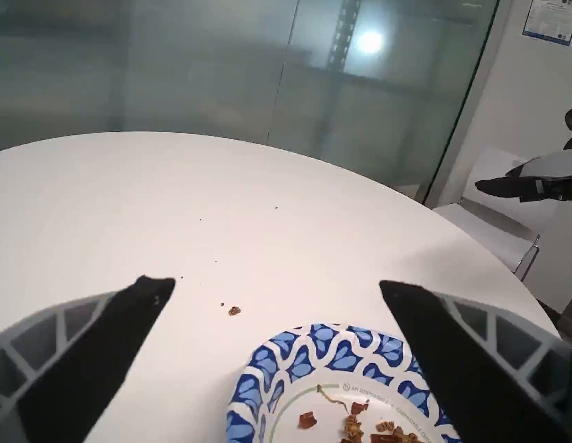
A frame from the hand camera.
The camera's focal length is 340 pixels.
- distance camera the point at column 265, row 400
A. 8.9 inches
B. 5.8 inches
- A. 8.9 inches
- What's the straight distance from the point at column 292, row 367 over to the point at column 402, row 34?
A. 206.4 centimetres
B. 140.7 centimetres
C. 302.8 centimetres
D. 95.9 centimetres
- B. 140.7 centimetres
